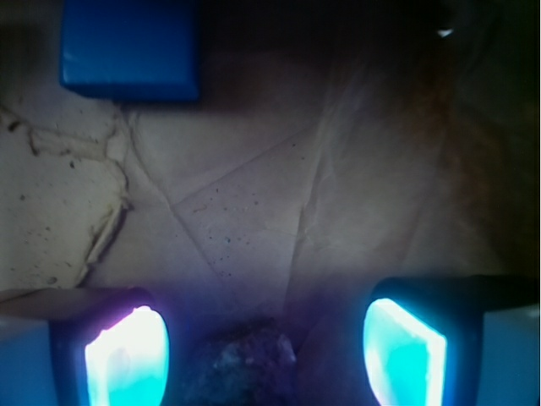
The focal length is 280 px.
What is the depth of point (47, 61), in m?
0.074
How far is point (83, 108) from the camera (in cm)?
7.6
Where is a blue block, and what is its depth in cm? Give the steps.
Pixel: (128, 50)
Endpoints: (61, 50), (197, 50)
Size in the image = 197 - 61 = 136 px
True size ~ 3.0 cm
Distance = focal length * true size / size in the image = 280 * 3.0 / 136 = 6.2 cm
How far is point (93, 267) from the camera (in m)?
0.079
